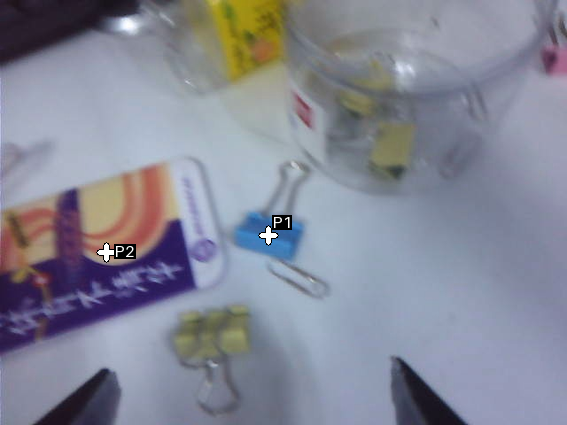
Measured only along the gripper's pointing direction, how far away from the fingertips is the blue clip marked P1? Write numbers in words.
seventy-five millimetres

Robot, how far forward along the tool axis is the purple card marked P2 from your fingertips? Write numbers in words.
seventy-six millimetres

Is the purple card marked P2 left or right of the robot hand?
left

